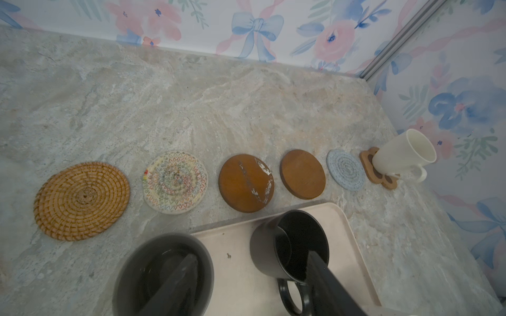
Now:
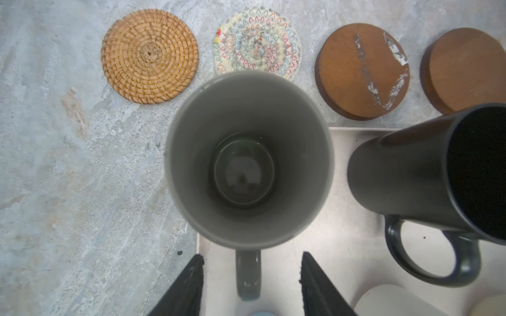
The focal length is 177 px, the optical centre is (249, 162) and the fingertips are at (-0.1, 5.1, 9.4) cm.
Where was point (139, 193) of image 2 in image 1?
out of view
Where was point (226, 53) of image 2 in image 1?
[153, 185]
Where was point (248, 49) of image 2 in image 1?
[169, 180]
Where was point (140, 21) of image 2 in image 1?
[77, 172]
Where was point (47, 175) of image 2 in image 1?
out of view
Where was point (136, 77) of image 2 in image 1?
[70, 219]
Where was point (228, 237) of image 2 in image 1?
out of view
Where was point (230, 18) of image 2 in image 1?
[155, 161]
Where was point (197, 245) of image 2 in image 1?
out of view
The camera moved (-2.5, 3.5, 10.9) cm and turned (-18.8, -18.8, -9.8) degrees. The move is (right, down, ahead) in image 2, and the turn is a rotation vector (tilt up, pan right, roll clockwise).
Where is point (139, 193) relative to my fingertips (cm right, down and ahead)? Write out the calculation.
In image 1: out of view, so can't triangulate
Depth by eye ≈ 19.1 cm
Right of the camera ≈ -11.8 cm
Down from the camera ≈ 3.2 cm
Offset = (right, down, depth) - fingertips = (-11.8, 3.2, 19.1) - (-0.1, 5.1, 9.4) = (-11.7, -1.9, 9.7) cm
If I closed now, would that point be between the fingertips? no
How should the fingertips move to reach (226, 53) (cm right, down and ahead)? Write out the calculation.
In image 1: (153, 185)
Lens distortion: small, but non-square pixels can throw off triangulation
Depth by eye ≈ 20.6 cm
Right of the camera ≈ -2.6 cm
Down from the camera ≈ -11.9 cm
Offset = (right, down, depth) - fingertips = (-2.6, -11.9, 20.6) - (-0.1, 5.1, 9.4) = (-2.5, -17.0, 11.2) cm
If I closed now, would that point be between the fingertips? no
